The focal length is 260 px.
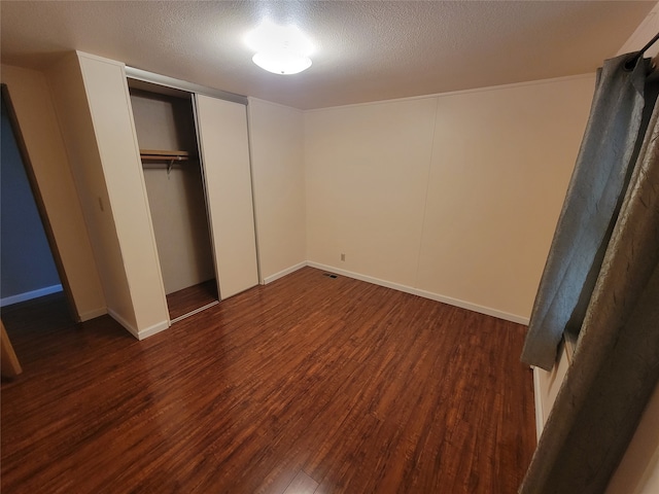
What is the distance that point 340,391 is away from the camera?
1873mm

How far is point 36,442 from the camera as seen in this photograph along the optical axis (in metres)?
1.50

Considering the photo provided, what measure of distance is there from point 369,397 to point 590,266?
59.9 inches

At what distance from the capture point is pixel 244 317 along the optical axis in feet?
9.09

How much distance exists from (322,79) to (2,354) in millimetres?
3108

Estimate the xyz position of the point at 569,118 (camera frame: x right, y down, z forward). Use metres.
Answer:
(1.98, -1.06, 2.17)

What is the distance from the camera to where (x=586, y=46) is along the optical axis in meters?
1.61

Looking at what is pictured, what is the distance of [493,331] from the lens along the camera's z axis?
255 cm

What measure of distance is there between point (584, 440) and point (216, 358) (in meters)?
2.22

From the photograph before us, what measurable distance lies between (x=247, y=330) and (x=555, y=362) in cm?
235

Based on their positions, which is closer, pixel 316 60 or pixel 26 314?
pixel 316 60

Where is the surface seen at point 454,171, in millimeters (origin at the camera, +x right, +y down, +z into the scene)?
(1307, -790, 2750)

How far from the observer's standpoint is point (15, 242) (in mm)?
2936

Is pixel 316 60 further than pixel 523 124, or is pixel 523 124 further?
pixel 523 124

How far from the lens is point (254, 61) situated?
1636mm

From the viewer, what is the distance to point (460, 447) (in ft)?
4.95

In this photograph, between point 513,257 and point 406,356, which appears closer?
point 406,356

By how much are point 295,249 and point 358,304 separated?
140cm

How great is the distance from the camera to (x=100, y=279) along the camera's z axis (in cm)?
272

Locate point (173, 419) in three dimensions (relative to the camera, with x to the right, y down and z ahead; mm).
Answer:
(-976, 1079, 1647)

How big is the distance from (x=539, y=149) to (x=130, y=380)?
3814mm

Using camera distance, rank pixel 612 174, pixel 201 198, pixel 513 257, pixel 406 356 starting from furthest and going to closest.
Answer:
pixel 201 198 > pixel 513 257 > pixel 406 356 > pixel 612 174

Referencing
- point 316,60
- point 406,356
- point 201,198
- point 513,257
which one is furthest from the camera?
point 201,198
